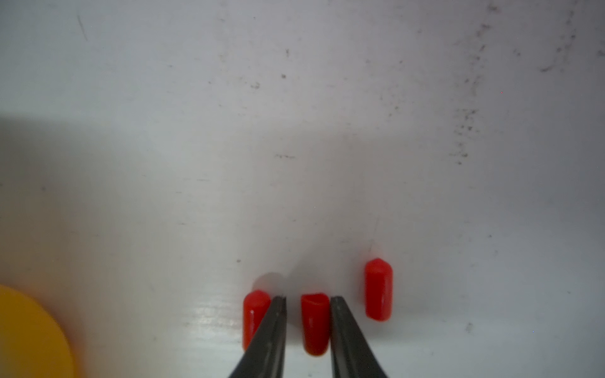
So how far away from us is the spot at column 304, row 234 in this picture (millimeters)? Roughly 96 mm
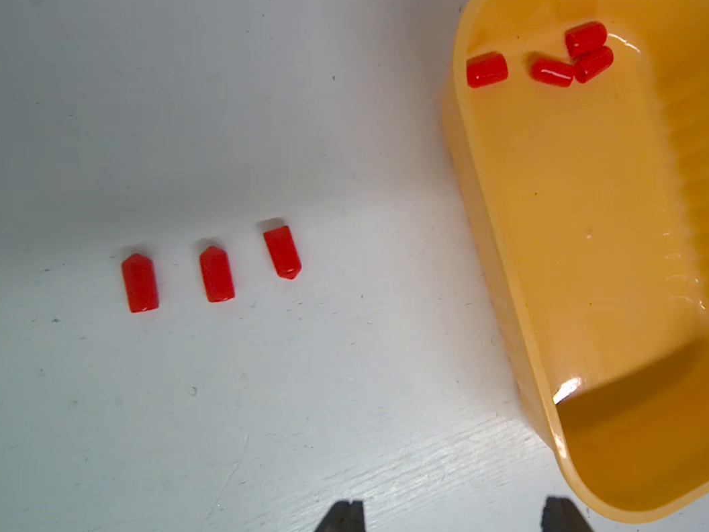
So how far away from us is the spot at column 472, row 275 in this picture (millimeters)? Roughly 242 mm
